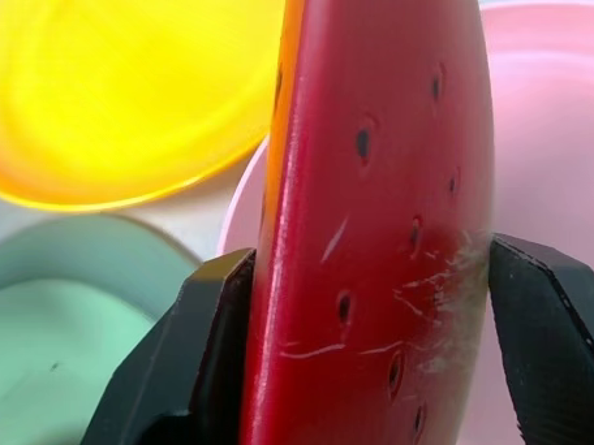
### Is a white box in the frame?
no

### Work out how far the spot at pixel x=81, y=16 is from the camera's viewpoint. (Unit: inches)
10.3

### Guess how far the watermelon wedge at x=369, y=256 is from the lens. (Unit: inches)
If it isn't there, say 'unknown'.
2.7

